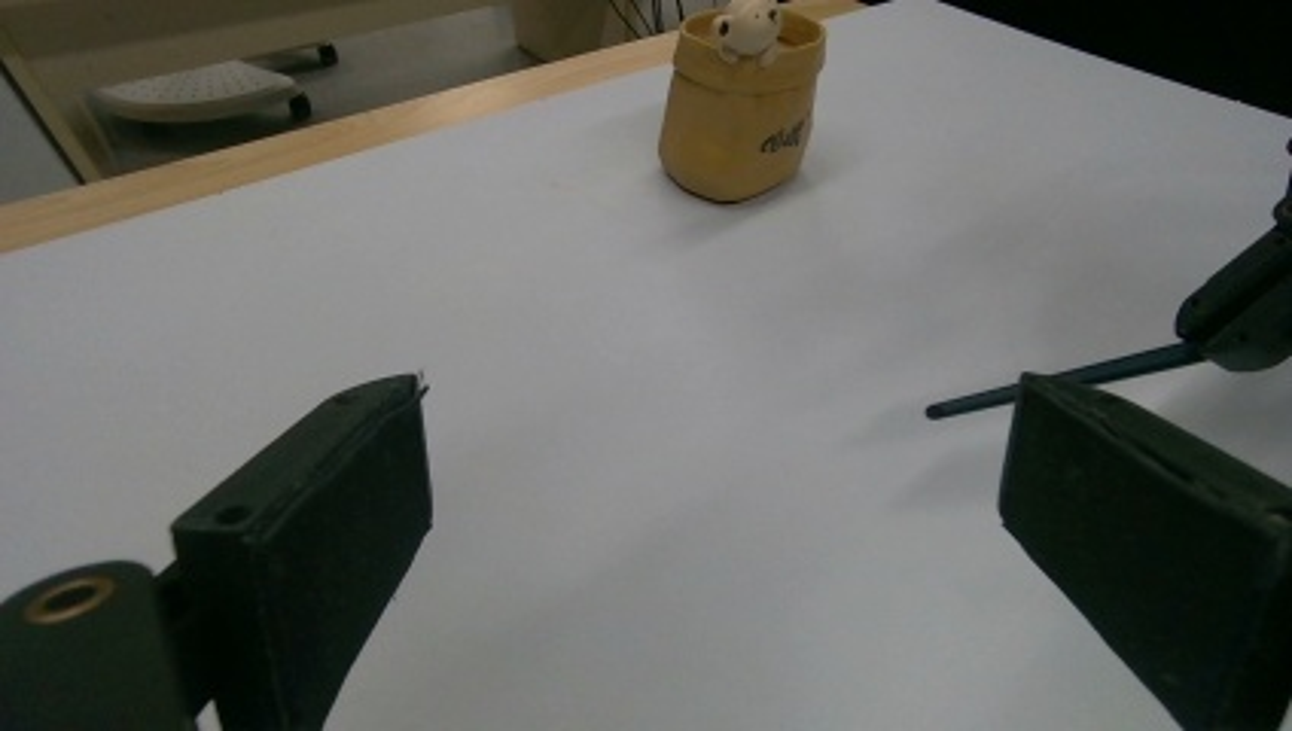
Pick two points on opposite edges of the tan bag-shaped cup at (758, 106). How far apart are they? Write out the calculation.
Real size ≈ 7.2 cm
Endpoints: (671, 91), (809, 115)
Apparent size = √((809 - 671)² + (115 - 91)²) = 140 px
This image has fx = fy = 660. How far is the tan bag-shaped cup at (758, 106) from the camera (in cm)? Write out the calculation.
Distance = focal length · real size / apparent size = 660 · 7.2 / 140 = 33.9 cm
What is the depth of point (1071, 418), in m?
0.081
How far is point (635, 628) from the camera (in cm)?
19.5
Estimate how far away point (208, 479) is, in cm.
22.9
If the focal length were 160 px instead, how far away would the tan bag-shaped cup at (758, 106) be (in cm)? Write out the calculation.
Distance = focal length · real size / apparent size = 160 · 7.2 / 140 = 8.2 cm
